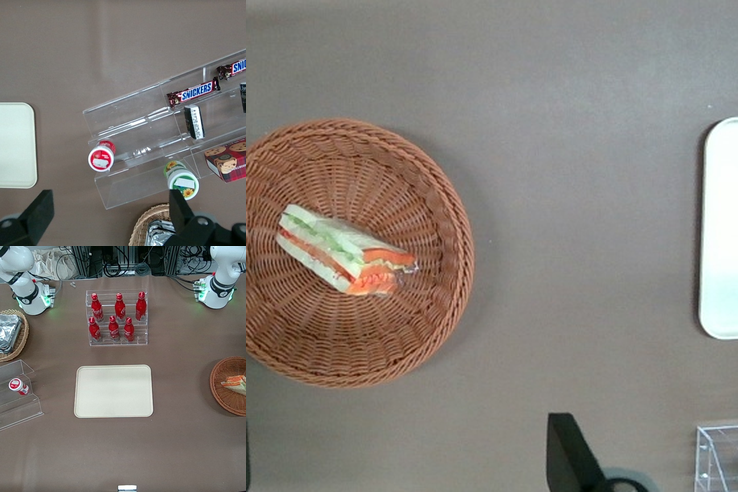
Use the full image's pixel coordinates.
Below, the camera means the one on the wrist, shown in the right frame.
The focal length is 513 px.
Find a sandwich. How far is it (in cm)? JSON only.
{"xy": [342, 252], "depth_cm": 48.7}
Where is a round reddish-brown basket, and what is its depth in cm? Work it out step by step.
Pixel: (257, 293)
Opposite edges: (336, 120), (336, 387)
Size in the image = 387 - 120 = 267 px
True size ≈ 29.1 cm
Distance from the camera = focal length * true size / size in the image = 513 * 29.1 / 267 = 55.9 cm
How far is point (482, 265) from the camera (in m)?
0.609
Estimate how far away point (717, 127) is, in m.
0.585
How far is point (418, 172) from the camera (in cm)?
54.4
